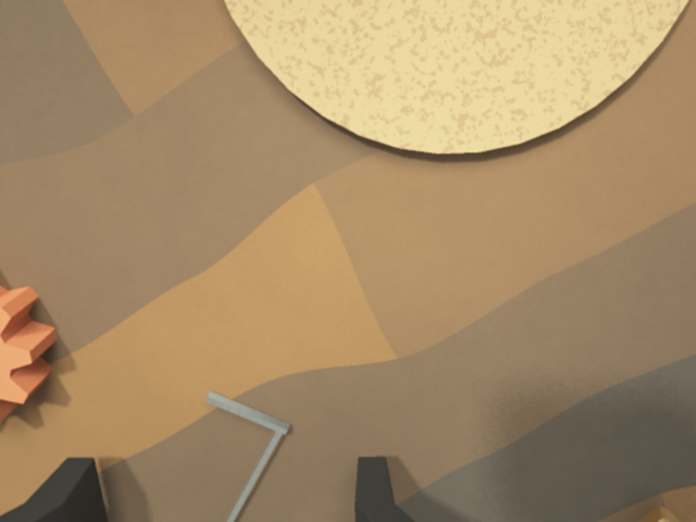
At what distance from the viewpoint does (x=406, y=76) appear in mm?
119

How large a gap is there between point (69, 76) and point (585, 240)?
115 mm

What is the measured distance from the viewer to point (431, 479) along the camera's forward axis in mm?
158

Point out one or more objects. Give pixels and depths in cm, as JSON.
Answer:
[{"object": "hex key", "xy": [264, 454], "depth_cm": 15.5}]

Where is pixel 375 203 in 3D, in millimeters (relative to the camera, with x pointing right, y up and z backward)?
(6, 13, -132)

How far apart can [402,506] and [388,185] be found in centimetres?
8.9

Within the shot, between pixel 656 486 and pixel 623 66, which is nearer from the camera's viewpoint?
pixel 623 66

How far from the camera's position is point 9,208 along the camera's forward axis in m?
0.138

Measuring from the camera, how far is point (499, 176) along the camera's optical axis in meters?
0.129

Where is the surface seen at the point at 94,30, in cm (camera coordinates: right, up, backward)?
(-5.0, 4.6, -12.3)

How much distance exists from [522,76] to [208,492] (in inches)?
5.13

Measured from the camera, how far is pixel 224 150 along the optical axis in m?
0.130

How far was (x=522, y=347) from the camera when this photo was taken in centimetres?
14.3

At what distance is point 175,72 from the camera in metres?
0.125

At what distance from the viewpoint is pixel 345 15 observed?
11.5cm

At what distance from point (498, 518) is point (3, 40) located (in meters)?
0.163
